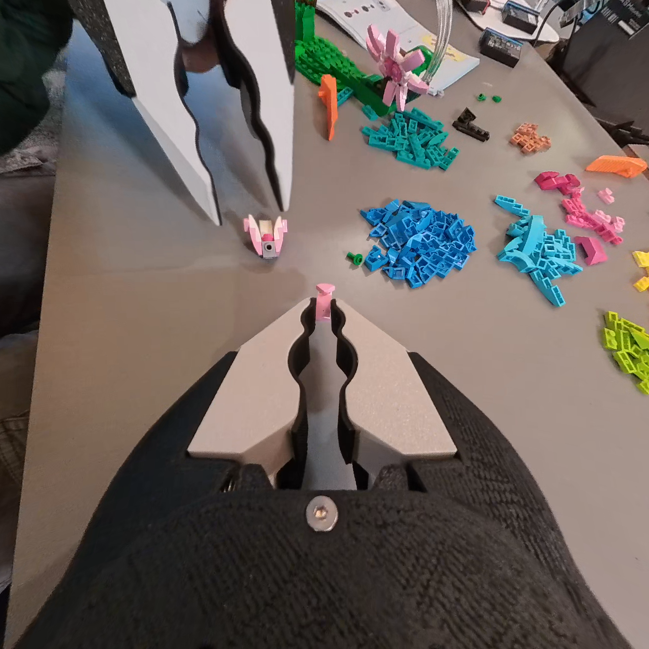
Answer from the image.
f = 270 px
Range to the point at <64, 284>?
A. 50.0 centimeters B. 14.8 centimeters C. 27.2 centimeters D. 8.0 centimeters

B. 14.8 centimeters

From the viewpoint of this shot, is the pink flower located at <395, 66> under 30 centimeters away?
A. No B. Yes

B. Yes

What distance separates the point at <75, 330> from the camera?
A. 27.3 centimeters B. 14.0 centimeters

B. 14.0 centimeters

